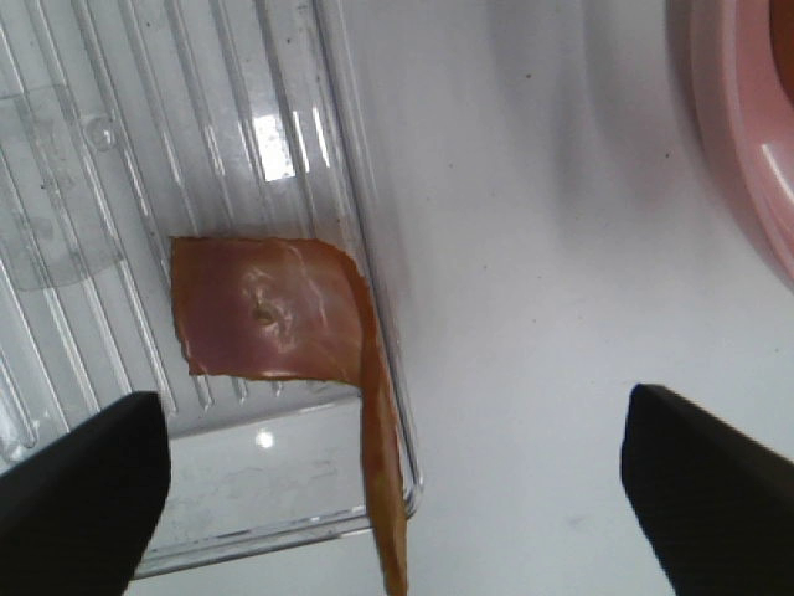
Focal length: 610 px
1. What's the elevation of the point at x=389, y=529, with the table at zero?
It's 8.9 cm up.
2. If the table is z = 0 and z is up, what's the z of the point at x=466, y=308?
Its height is 0.0 cm.
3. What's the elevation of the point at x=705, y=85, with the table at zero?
It's 1.9 cm up.
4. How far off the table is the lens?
It's 17.4 cm up.
